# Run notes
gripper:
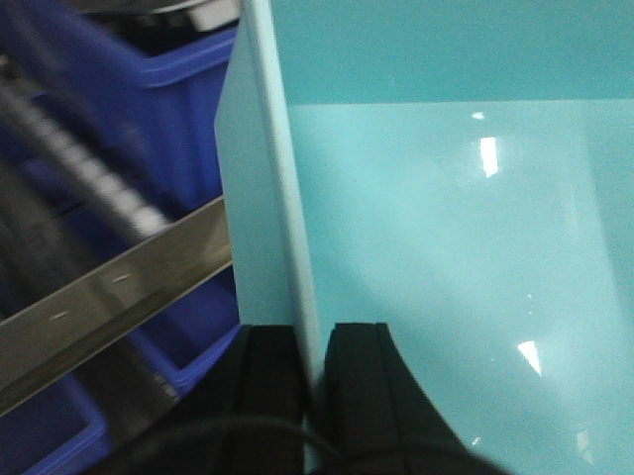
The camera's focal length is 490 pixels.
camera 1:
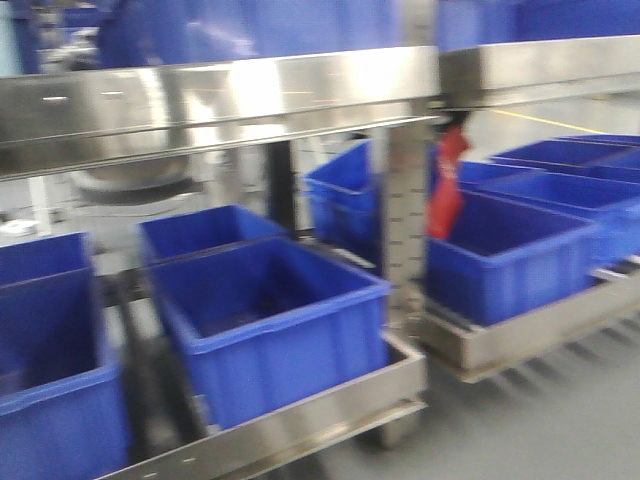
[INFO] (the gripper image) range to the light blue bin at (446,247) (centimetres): 22.7
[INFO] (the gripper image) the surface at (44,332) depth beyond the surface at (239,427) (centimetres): 32.6
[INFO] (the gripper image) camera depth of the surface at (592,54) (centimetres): 22.3
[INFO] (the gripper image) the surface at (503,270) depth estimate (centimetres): 23.4
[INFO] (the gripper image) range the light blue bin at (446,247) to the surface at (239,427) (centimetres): 17.2
